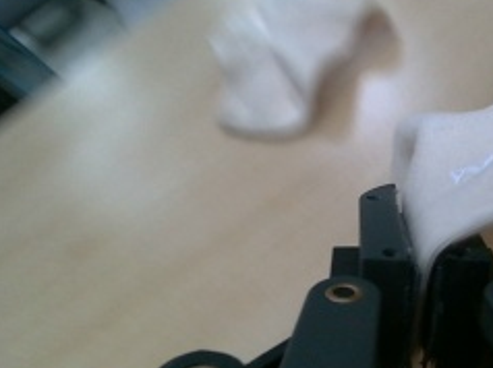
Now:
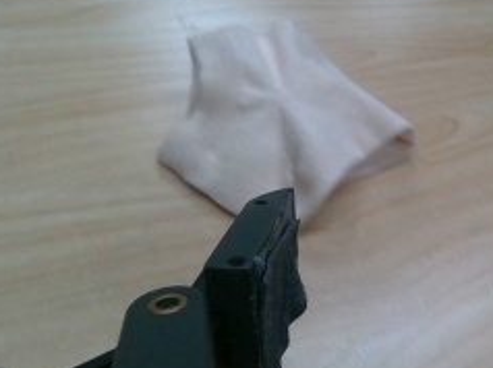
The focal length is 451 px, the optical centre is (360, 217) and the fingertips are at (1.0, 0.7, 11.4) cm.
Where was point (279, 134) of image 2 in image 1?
[275, 67]
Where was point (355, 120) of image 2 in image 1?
[328, 22]
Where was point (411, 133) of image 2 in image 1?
[374, 5]
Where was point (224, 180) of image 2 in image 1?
[256, 118]
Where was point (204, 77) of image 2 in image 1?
[223, 61]
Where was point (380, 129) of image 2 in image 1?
[344, 17]
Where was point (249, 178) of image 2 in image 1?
[268, 108]
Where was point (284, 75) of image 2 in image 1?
[270, 28]
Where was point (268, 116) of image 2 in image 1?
[266, 60]
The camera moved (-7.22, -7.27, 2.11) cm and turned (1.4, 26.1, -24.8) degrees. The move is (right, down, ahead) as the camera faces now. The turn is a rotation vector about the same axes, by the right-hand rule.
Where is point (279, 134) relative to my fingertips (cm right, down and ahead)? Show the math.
Match in image 1: (275, 67)
Lens distortion: small
Corrected for the turn = (275, 67) rotated by (-1.4, -26.1, 24.8) degrees = (123, -20)
Shift in x = 123 - 279 = -156 px
Pixels from centre = 123 - 360 = -237 px
Depth = (focal length * move right - pixels from centre * move ahead) / shift = (451 * (-7.22) - (-237) * 2.11) / (-156) = (-3256.22 - (-500.07)) / (-156) = -2756.15 / (-156) = 17.7 cm
Right of the camera = (x - centre x) * depth / focal length = (279 - 360) * 17.7 / 451 = -3.2 cm
Down from the camera = (y - centre y) * depth / focal length = (134 - 217) * 17.7 / 451 = -3.3 cm
From the fingertips = (right, down, depth) - fingertips = (-3.2, -3.3, 17.7) - (1.0, 0.7, 11.4) = (-4.2, -4.0, 6.3) cm
Between the fingers? no
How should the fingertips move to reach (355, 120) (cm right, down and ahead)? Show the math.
Match in image 1: (328, 22)
Lens distortion: small
Corrected for the turn = (328, 22) rotated by (-1.4, -26.1, 24.8) degrees = (205, -25)
Shift in x = 205 - 355 = -150 px
Pixels from centre = 205 - 360 = -155 px
Depth = (focal length * move right - pixels from centre * move ahead) / shift = (451 * (-7.22) - (-155) * 2.11) / (-150) = (-3256.22 - (-327.05)) / (-150) = -2929.17 / (-150) = 19.5 cm
Right of the camera = (x - centre x) * depth / focal length = (355 - 360) * 19.5 / 451 = -0.2 cm
Down from the camera = (y - centre y) * depth / focal length = (120 - 217) * 19.5 / 451 = -4.2 cm
From the fingertips = (right, down, depth) - fingertips = (-0.2, -4.2, 19.5) - (1.0, 0.7, 11.4) = (-1.2, -4.9, 8.1) cm
Between the fingers? no
